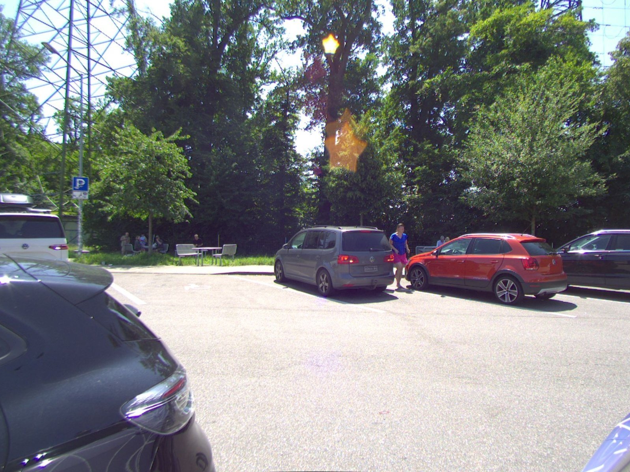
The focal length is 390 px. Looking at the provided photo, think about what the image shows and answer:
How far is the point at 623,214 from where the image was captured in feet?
65.2

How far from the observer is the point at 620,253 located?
29.6 ft

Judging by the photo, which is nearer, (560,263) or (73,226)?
(560,263)

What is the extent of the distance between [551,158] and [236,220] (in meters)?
19.5

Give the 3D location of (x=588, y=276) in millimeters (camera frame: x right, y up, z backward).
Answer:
(6663, -958, -9511)

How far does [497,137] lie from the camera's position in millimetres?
17495

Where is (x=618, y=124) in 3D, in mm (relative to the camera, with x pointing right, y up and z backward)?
(16232, 5730, -20758)

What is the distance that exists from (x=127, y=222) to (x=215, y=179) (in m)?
9.05

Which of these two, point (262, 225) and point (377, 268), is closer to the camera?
point (377, 268)

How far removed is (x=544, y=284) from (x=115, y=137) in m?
17.4

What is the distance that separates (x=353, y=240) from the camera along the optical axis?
9.37 m

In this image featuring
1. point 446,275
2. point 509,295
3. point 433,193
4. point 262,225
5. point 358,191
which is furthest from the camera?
point 262,225

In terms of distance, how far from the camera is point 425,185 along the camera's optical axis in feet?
86.6

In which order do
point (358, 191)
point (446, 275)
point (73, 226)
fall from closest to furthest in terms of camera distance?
1. point (446, 275)
2. point (358, 191)
3. point (73, 226)

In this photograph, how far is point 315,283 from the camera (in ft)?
31.7

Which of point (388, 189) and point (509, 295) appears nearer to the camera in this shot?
point (509, 295)

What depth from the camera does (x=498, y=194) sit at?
57.3ft

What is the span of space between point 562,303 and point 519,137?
10.5 meters

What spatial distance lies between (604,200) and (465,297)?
695 inches

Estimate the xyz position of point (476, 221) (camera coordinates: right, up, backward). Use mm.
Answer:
(9846, 862, -23754)

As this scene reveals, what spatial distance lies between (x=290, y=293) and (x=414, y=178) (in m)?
22.5

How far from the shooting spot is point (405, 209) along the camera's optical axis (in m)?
26.4

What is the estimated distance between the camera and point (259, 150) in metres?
27.5
